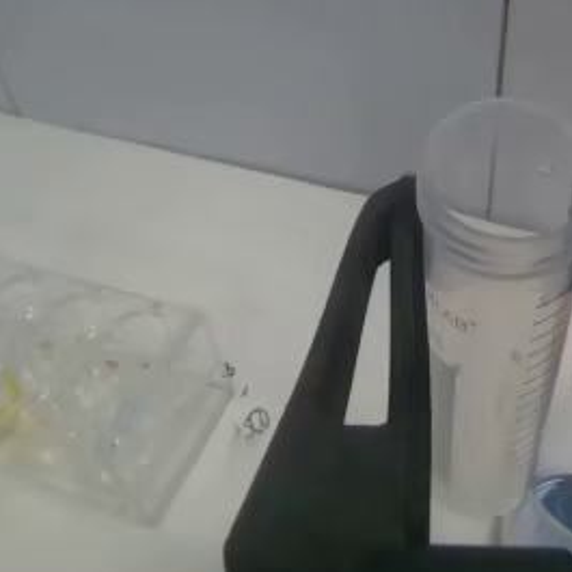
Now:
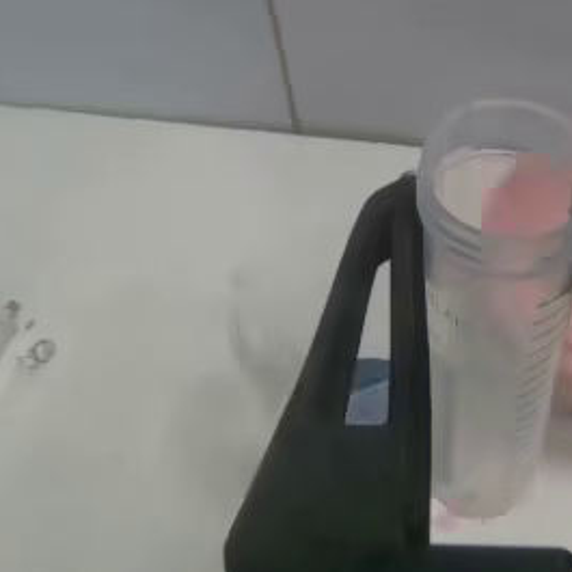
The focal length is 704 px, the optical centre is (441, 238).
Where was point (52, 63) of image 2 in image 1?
[266, 131]
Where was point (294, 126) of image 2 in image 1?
[486, 214]
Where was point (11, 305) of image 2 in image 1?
[227, 368]
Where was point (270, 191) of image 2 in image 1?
hidden
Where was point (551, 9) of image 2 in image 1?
out of view
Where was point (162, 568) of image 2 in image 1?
out of view
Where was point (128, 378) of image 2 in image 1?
hidden
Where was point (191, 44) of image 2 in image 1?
[406, 131]
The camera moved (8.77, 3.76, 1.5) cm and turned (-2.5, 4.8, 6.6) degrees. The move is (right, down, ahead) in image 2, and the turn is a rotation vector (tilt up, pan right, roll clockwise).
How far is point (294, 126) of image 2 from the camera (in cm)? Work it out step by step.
Same point in image 1: (486, 214)
Lens distortion: small
Corrected for the turn = (486, 214) rotated by (2.5, -4.8, -6.6) degrees = (422, 182)
Parallax in x = 422 − 294 = 128 px
Pixels from centre = 422 − 441 = -19 px
Depth = (focal length × move right − pixels from centre × move ahead) ÷ parallax = (704 × 8.77 − (-19) × 1.5) ÷ 128 = (6174.08 − (-28.5)) ÷ 128 = 6202.58 ÷ 128 = 48.5 cm
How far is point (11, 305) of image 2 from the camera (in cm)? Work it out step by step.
Same point in image 1: (227, 368)
Lens distortion: small
Corrected for the turn = (227, 368) rotated by (2.5, -4.8, -6.6) degrees = (178, 367)
Parallax in x = 178 − 11 = 167 px
Pixels from centre = 178 − 441 = -263 px
Depth = (focal length × move right − pixels from centre × move ahead) ÷ parallax = (704 × 8.77 − (-263) × 1.5) ÷ 167 = (6174.08 − (-394.5)) ÷ 167 = 6568.58 ÷ 167 = 39.3 cm
